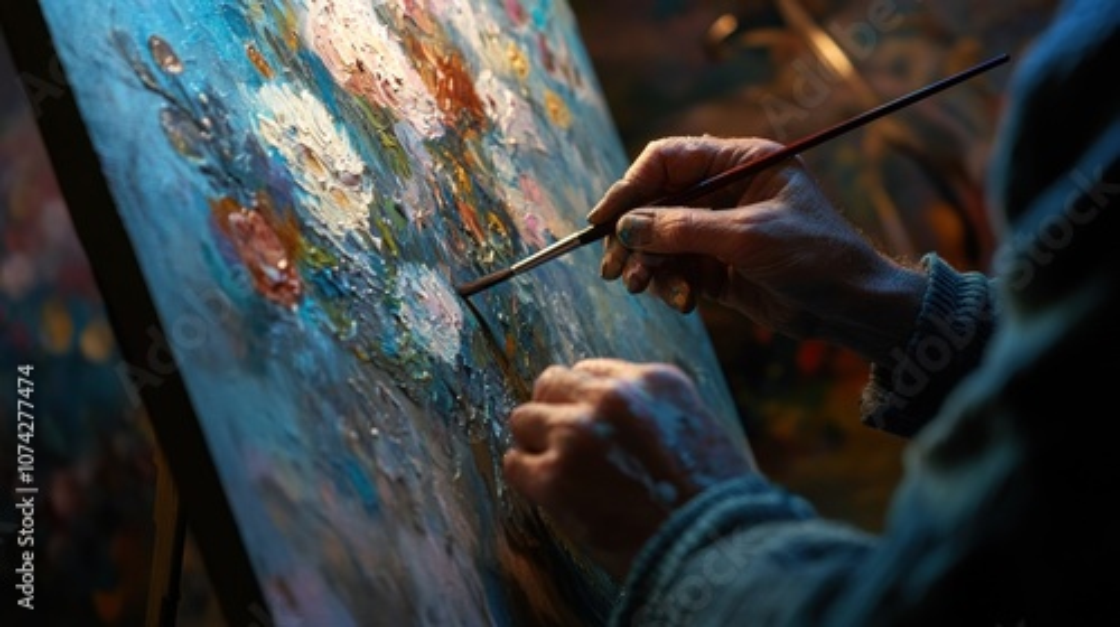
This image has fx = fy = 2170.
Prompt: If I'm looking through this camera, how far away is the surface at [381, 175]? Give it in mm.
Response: Approx. 987mm.

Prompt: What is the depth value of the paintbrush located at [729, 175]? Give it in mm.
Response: Approx. 1030mm.

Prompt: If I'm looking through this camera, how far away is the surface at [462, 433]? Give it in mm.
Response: Approx. 949mm.

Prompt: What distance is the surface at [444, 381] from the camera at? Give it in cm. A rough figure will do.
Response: Approx. 95cm.

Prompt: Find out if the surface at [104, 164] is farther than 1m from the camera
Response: No.

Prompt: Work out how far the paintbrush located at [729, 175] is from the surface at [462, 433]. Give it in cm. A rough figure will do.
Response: Approx. 19cm.

